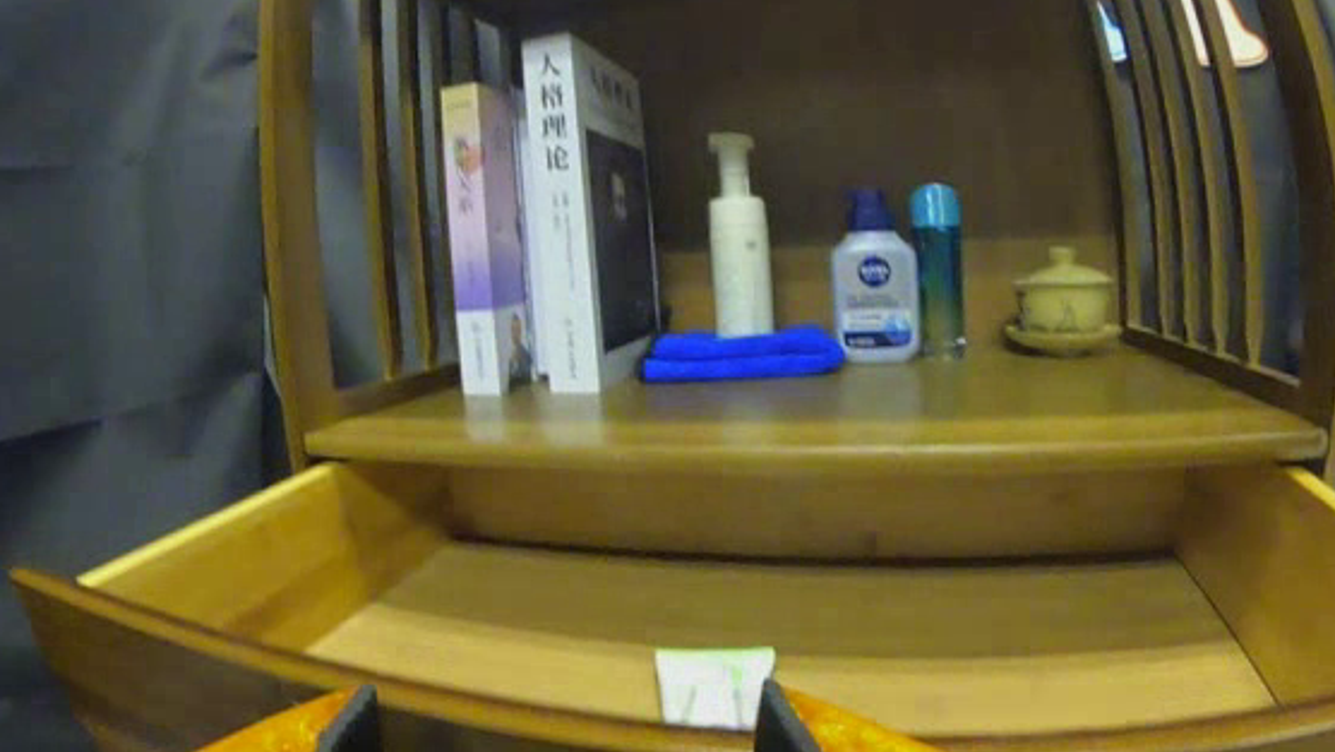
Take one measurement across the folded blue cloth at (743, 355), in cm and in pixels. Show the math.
Actual size: about 13.8 cm
Opposite edges: (641, 359), (845, 352)
Apparent size = sqrt((845 - 641)^2 + (359 - 352)^2) = 204 px
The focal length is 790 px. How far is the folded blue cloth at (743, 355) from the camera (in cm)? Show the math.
Distance = focal length * actual size / apparent size = 790 * 13.8 / 204 = 53.4 cm
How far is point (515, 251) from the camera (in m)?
0.536
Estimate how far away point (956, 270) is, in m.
0.519
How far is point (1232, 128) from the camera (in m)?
0.297
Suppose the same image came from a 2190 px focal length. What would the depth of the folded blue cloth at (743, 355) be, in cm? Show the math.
Distance = focal length * actual size / apparent size = 2190 * 13.8 / 204 = 148.1 cm
